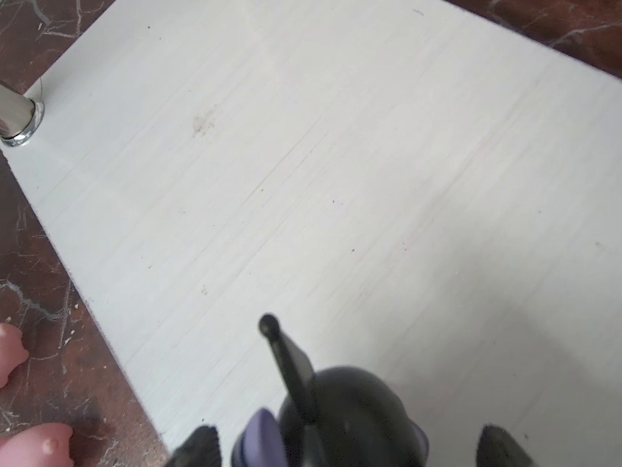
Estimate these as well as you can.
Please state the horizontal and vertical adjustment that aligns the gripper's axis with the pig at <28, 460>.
left 159mm, down 109mm
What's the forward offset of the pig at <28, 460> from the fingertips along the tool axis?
70mm
